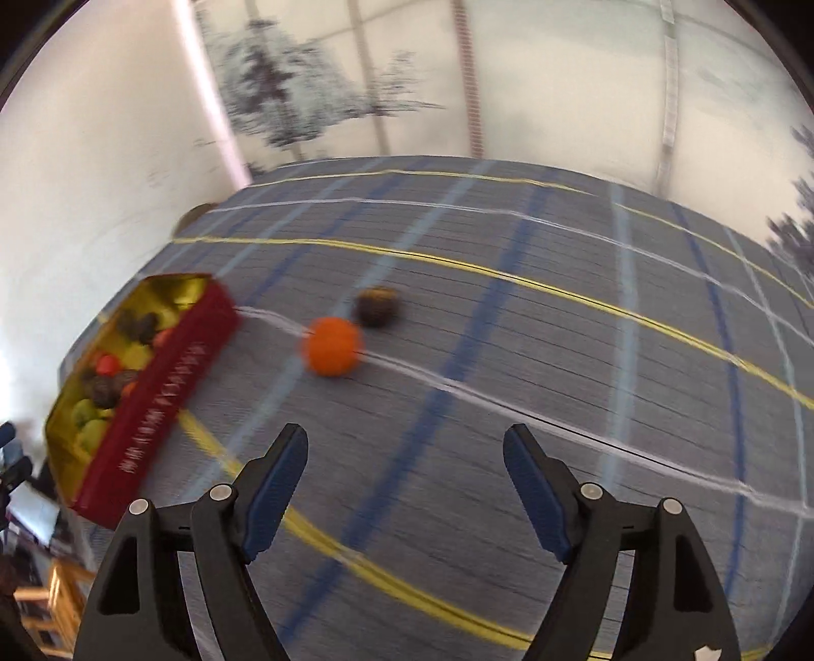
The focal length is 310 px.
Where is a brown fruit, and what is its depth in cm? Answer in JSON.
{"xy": [377, 305], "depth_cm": 21.0}
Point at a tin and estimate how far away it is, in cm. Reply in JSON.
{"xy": [153, 397], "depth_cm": 16.9}
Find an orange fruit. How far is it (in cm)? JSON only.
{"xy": [332, 346], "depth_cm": 18.1}
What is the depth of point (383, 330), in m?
0.217
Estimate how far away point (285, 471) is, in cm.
8.6
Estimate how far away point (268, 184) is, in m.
0.560
